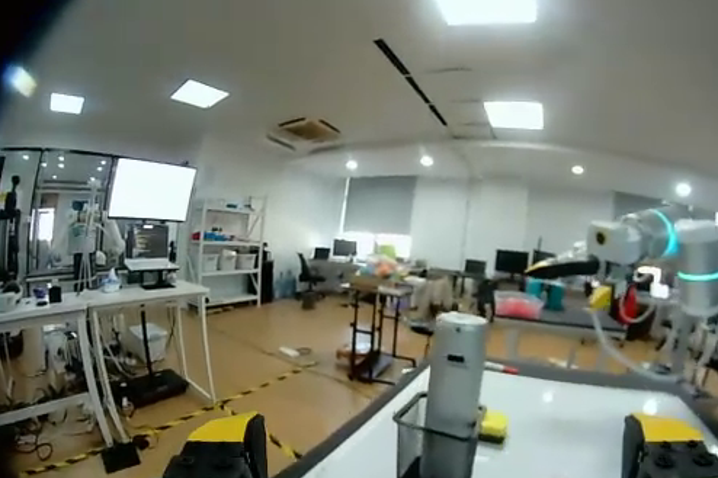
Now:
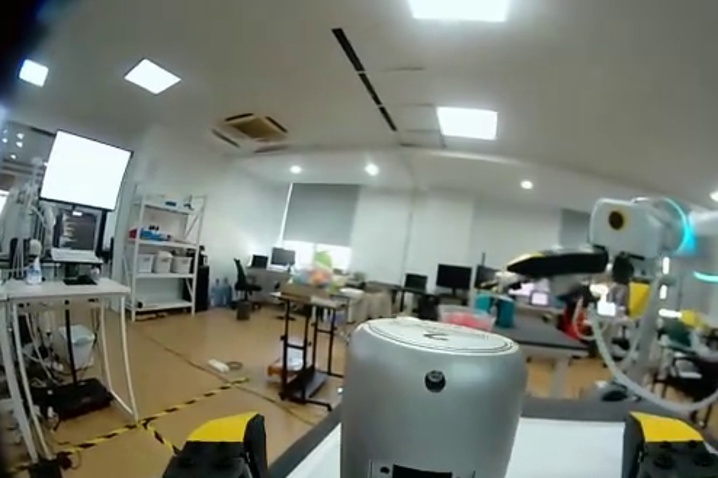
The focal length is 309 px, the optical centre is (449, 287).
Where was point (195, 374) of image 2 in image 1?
[266, 360]
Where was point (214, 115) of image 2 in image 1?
[267, 122]
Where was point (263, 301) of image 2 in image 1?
[328, 290]
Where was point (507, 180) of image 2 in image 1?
[559, 166]
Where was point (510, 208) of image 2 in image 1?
[564, 192]
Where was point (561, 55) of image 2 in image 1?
[594, 49]
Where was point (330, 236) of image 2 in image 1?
[390, 225]
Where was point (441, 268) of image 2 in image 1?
[499, 253]
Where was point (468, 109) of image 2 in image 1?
[514, 103]
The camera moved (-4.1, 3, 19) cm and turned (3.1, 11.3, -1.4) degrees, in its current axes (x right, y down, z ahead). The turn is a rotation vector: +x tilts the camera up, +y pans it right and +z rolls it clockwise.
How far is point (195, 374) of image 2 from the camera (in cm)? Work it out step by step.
In image 1: (266, 360)
Lens distortion: too large to triangulate
Estimated depth ~ 173.1 cm
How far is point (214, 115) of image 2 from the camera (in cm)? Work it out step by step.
In image 1: (267, 122)
Lens distortion: too large to triangulate
Estimated depth ~ 247.9 cm
